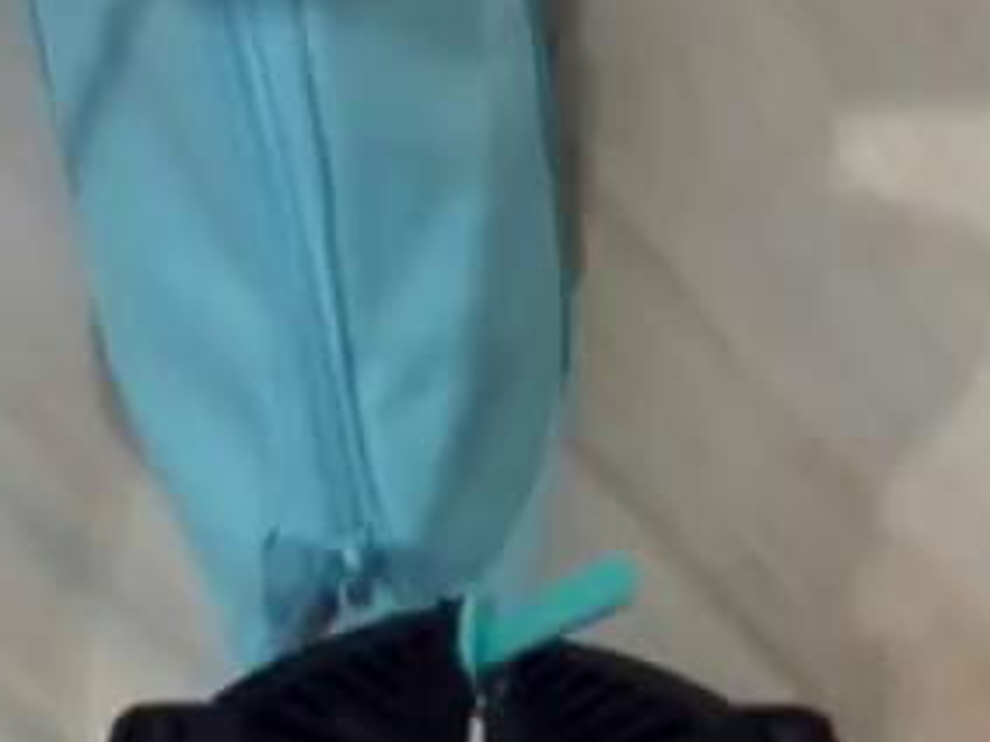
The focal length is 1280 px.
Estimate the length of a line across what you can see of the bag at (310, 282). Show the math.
Physical size: about 8.1 cm
Endpoints: (96, 303), (563, 259)
Size in pixels = sqrt((563 - 96)^2 + (303 - 259)^2) = 469 px
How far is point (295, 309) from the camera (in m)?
0.21
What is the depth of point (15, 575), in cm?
30.7
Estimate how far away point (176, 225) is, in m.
0.21
